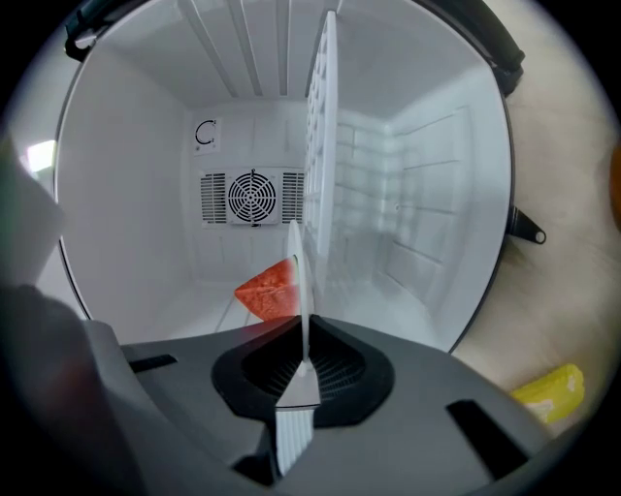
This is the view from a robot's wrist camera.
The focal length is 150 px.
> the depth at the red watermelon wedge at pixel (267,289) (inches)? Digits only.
5
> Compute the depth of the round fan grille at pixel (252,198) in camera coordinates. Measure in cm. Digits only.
23
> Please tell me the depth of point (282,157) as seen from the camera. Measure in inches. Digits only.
9
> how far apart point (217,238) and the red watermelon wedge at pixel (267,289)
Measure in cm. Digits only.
19
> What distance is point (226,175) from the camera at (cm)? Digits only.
22
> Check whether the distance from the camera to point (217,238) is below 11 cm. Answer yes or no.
No.
